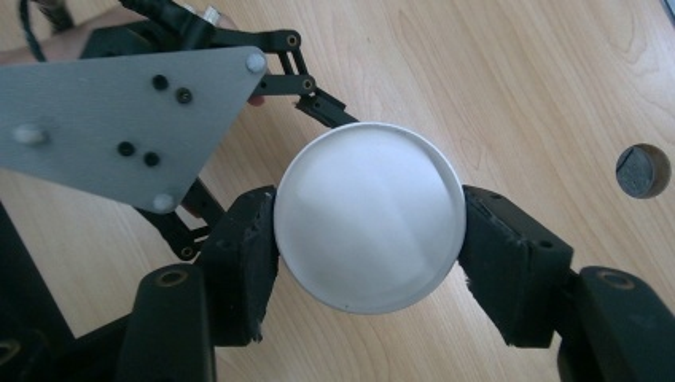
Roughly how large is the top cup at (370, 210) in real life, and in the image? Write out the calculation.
Real size: about 5.1 cm
Edges: (370, 123), (370, 314)
Size in pixels = 314 - 123 = 191 px
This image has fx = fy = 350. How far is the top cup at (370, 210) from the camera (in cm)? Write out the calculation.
Distance = focal length * real size / size in pixels = 350 * 5.1 / 191 = 9.3 cm
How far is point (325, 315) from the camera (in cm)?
30.4
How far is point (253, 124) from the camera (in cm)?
30.2
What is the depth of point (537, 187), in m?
0.304
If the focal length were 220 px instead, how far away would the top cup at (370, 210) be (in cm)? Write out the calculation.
Distance = focal length * real size / size in pixels = 220 * 5.1 / 191 = 5.9 cm
